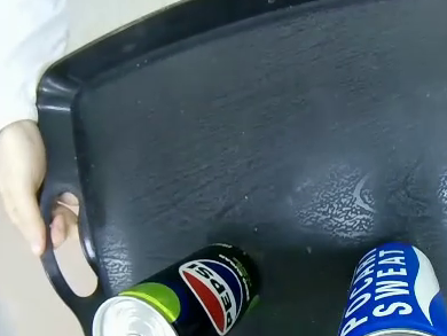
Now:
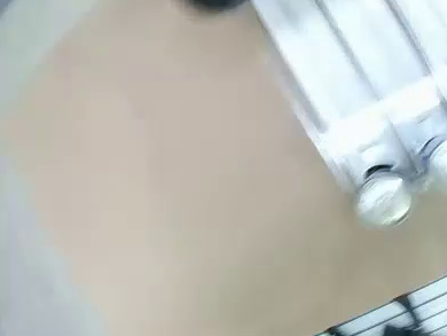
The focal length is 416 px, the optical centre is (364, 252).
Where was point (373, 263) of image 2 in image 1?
out of view
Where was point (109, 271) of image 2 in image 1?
out of view
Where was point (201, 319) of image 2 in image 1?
out of view
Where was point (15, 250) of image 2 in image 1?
out of view
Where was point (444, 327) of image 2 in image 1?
out of view
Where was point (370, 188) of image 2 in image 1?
out of view
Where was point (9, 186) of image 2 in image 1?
out of view
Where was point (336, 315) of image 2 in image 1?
out of view
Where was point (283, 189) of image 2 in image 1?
out of view
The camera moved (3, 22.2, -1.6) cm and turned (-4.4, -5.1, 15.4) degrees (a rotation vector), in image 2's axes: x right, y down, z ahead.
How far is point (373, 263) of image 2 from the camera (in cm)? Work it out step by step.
Match in image 1: out of view, so can't triangulate
Depth by eye ≈ 55.1 cm
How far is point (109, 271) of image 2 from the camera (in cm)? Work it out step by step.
Match in image 1: out of view, so can't triangulate
Depth by eye ≈ 57.9 cm
